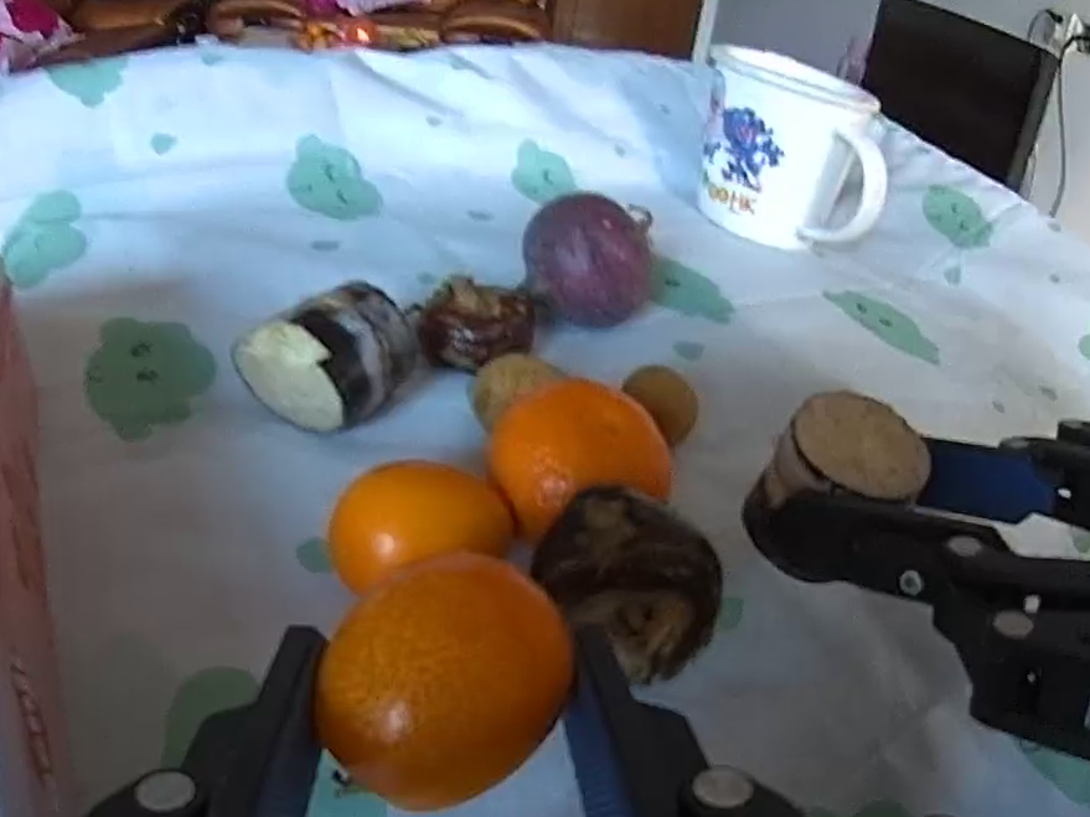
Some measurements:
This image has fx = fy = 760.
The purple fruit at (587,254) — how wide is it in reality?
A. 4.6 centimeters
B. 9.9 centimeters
A
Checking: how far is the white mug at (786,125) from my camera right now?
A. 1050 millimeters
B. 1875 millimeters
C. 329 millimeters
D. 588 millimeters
C
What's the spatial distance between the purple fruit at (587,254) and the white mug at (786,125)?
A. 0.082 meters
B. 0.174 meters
B
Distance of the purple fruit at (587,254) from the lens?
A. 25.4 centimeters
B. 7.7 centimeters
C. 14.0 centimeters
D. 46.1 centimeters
A
